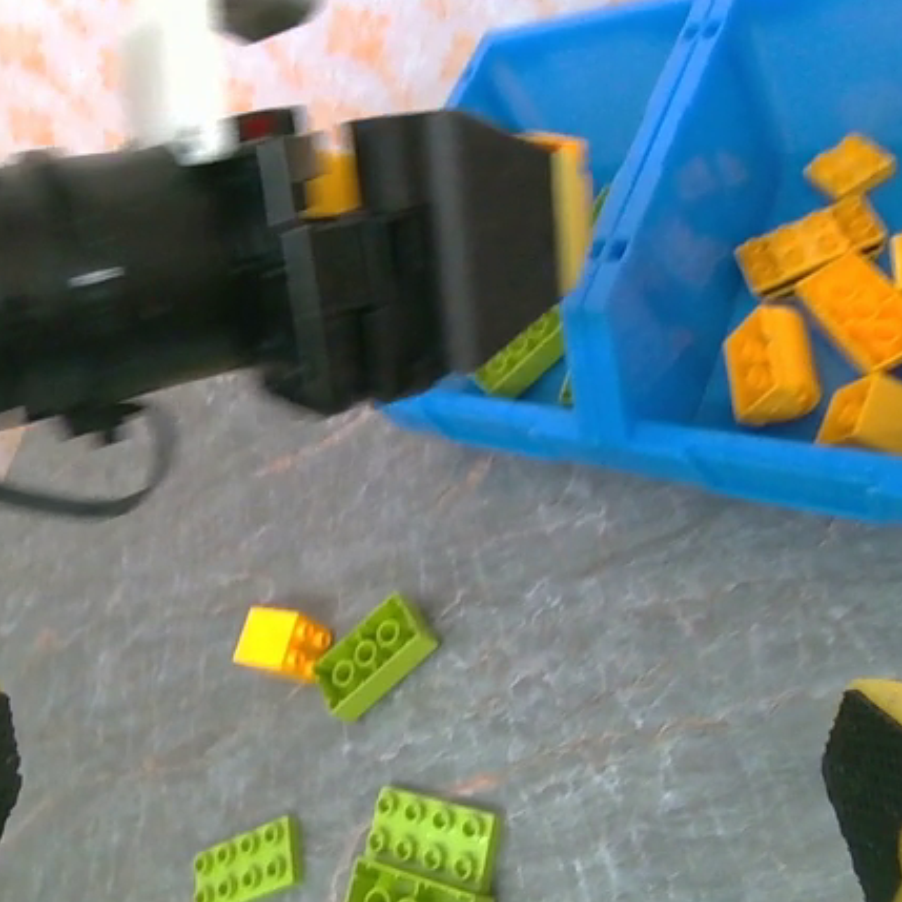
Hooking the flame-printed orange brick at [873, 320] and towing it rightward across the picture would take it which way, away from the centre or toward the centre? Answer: away from the centre
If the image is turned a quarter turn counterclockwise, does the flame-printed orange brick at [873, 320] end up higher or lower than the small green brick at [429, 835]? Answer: higher
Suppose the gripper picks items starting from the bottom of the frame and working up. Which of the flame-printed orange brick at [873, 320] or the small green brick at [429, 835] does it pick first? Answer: the small green brick
